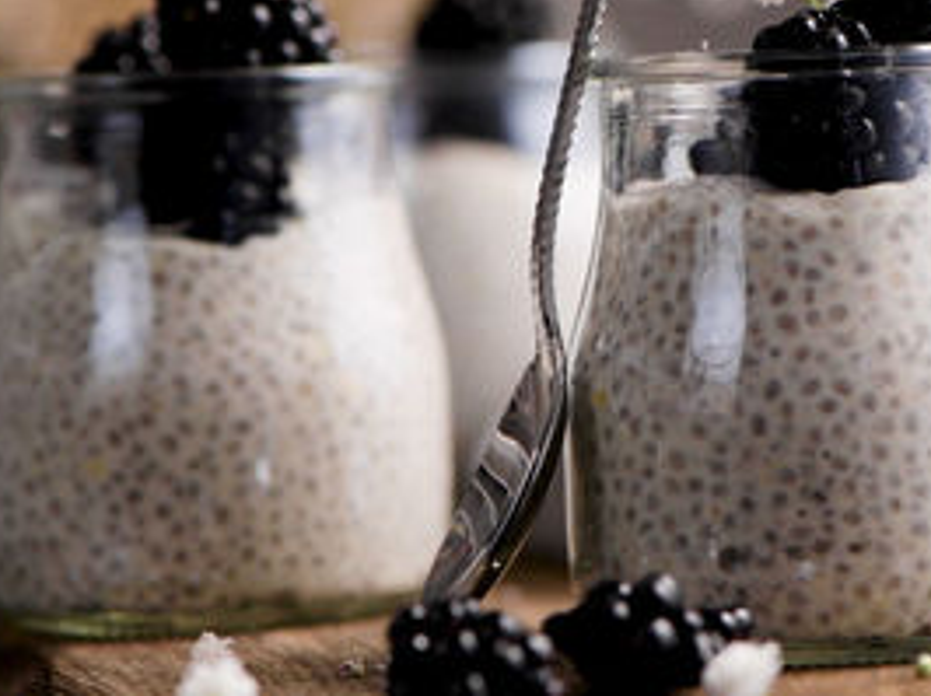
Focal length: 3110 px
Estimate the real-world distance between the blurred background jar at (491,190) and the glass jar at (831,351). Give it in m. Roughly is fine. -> Roughly 0.17 m in a straight line.
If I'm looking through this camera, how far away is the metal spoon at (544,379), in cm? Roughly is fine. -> Roughly 43 cm from the viewpoint.
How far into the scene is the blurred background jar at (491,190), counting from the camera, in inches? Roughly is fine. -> It's about 22 in away.
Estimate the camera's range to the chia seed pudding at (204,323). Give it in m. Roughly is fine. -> Estimated at 0.46 m.
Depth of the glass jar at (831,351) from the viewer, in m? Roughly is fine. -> Approximately 0.40 m.
